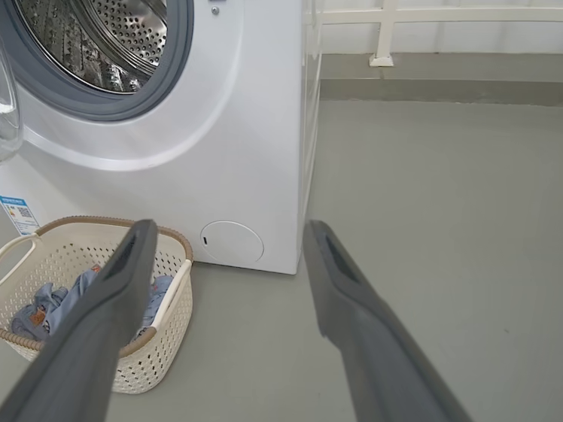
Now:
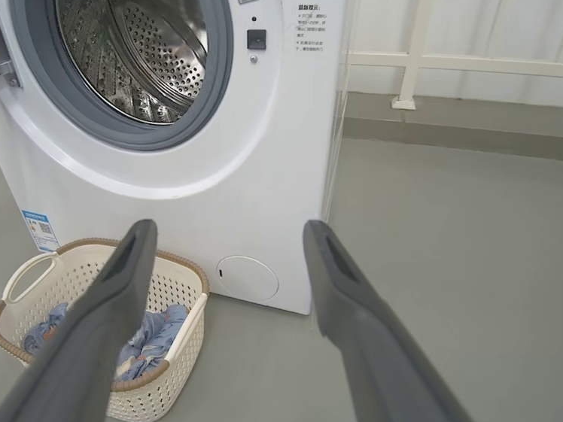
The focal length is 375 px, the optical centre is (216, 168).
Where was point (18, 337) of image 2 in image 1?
[4, 321]
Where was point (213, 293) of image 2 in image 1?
[198, 261]
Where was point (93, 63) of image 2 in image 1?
[57, 38]
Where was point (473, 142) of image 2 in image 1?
[452, 94]
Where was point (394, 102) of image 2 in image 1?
[372, 60]
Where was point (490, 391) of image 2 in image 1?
[478, 331]
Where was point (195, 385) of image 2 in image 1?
[187, 351]
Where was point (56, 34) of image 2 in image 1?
[11, 7]
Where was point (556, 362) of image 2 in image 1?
[542, 298]
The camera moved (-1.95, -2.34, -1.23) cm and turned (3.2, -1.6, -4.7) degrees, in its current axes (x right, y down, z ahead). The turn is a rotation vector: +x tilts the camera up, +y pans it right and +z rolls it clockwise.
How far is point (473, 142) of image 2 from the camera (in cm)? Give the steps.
Same point in image 1: (452, 94)
Lens distortion: small
With the camera's turn undone = (452, 94) rotated by (-3.2, 1.6, 4.7) degrees = (469, 135)
Disparity in y = 135 - 142 = -7 px, too small to triangulate
Estimated depth: about 107.7 cm
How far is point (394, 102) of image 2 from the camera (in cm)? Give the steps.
Same point in image 1: (372, 60)
Lens distortion: small
With the camera's turn undone = (372, 60) rotated by (-3.2, 1.6, 4.7) degrees = (390, 95)
Disparity in y = 95 - 102 = -7 px, too small to triangulate
Estimated depth: about 118.6 cm
